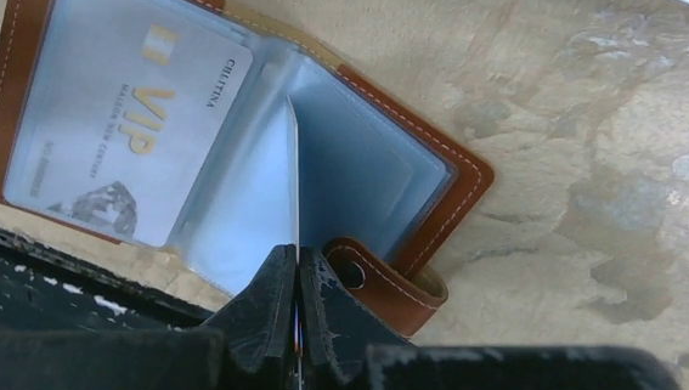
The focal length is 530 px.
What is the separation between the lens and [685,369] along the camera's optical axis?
0.165m

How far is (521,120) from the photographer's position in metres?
0.155

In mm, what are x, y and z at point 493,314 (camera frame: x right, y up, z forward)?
(48, -39, 179)

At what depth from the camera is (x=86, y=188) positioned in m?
0.177

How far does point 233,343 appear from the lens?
0.257ft

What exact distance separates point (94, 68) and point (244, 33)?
0.049 meters

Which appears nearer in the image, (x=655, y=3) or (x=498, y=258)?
(x=655, y=3)

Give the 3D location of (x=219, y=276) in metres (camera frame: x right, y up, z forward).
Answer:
(-0.047, -0.030, 0.195)

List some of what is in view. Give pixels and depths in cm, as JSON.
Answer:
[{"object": "card holder", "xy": [207, 145], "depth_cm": 17.4}]

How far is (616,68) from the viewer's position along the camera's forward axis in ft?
0.468

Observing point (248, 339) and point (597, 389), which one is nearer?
point (597, 389)

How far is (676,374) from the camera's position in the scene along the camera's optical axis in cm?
16.6

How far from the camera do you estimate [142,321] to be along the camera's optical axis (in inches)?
9.17

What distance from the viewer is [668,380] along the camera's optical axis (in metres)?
0.035

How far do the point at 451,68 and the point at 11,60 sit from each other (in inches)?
5.29

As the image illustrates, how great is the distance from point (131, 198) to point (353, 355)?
0.427 ft

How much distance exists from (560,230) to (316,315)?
0.099 m

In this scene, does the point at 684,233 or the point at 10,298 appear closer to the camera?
the point at 684,233
